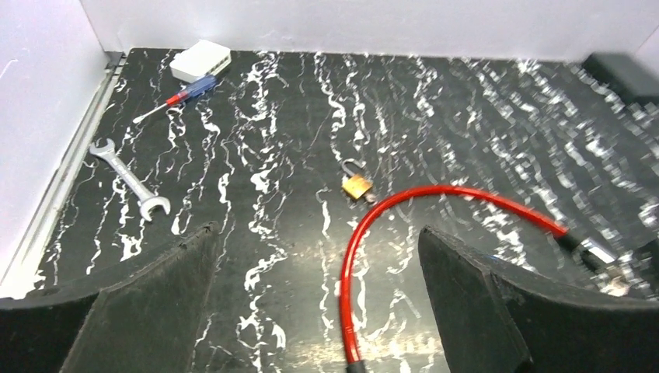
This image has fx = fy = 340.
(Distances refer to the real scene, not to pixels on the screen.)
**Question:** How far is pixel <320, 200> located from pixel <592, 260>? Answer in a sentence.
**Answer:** Measured in 3D, the distance from pixel <320, 200> to pixel <592, 260> is 0.391 metres.

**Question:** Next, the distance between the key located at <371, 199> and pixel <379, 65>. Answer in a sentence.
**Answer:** The actual distance between the key located at <371, 199> and pixel <379, 65> is close to 0.354 metres.

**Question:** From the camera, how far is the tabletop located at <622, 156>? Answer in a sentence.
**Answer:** The distance from the camera to the tabletop located at <622, 156> is 0.605 metres.

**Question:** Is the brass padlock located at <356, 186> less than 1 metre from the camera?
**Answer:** yep

